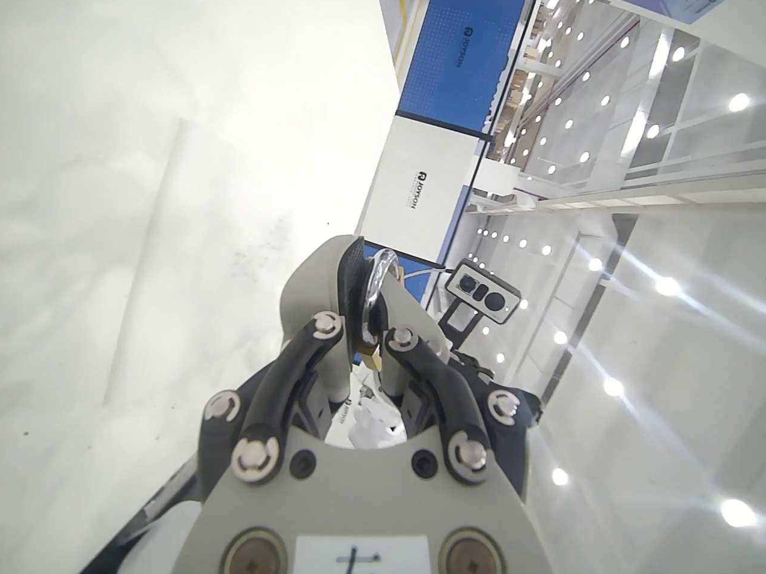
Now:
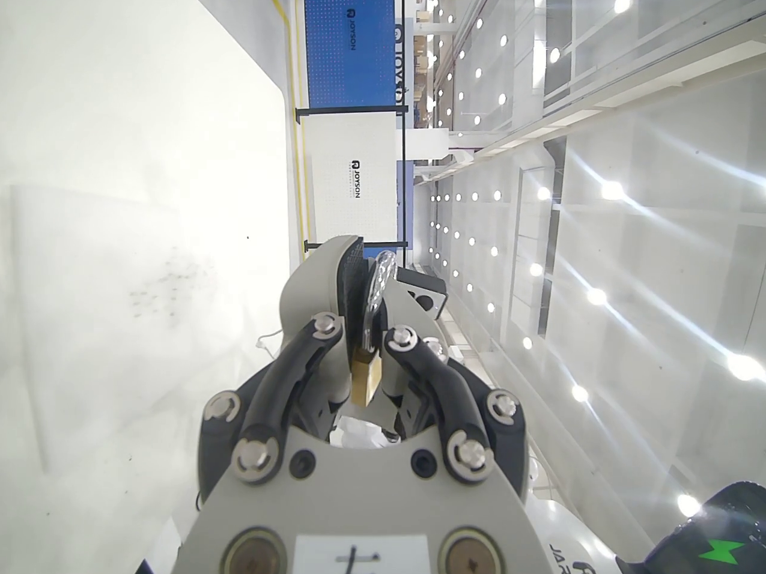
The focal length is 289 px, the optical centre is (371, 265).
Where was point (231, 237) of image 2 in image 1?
[318, 220]
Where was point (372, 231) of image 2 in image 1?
[413, 244]
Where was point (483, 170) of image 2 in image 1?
[540, 220]
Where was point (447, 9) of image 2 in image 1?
[558, 53]
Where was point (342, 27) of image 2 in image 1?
[454, 41]
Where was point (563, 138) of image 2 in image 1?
[635, 216]
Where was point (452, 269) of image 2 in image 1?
hidden
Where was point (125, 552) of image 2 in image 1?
[135, 495]
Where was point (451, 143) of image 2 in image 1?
[518, 183]
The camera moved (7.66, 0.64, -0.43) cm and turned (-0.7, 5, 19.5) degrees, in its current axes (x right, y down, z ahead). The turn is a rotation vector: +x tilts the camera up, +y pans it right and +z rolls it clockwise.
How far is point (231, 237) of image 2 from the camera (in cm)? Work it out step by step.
In image 1: (318, 220)
Lens distortion: small
With the camera's turn undone = (318, 220) rotated by (0.7, -5, -19.5) degrees = (279, 240)
Shift in x = 279 - 231 = 48 px
Pixels from centre = 279 - 371 = -92 px
Depth = (focal length * move right - pixels from centre * move ahead) / shift = (289 * 7.66 - (-92) * (-0.43)) / 48 = (2213.74 - 39.56) / 48 = 2174.18 / 48 = 45.3 cm
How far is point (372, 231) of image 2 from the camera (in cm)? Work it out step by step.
In image 1: (413, 244)
Lens distortion: small
With the camera's turn undone = (413, 244) rotated by (0.7, -5, -19.5) degrees = (378, 232)
Shift in x = 378 - 372 = 6 px, too small to triangulate
Estimated depth: about 334.8 cm
